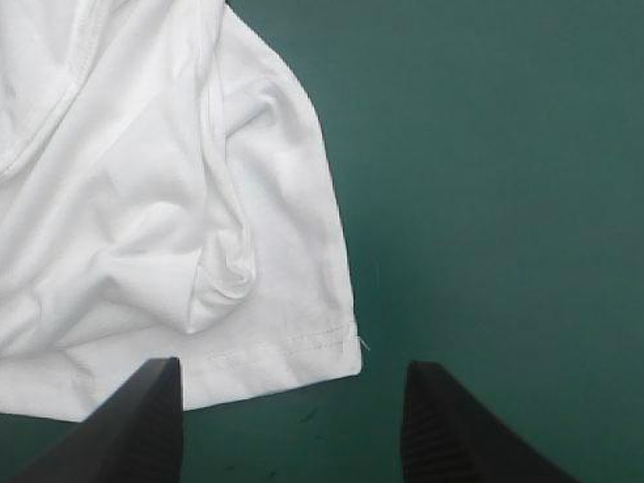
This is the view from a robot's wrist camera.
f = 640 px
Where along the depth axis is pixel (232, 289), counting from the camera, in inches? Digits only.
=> 11.0
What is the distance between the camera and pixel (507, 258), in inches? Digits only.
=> 11.3
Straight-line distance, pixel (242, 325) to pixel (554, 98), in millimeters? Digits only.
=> 168
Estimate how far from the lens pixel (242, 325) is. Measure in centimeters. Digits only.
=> 29.2
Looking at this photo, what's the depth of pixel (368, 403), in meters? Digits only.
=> 0.292
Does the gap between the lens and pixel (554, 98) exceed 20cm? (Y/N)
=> Y
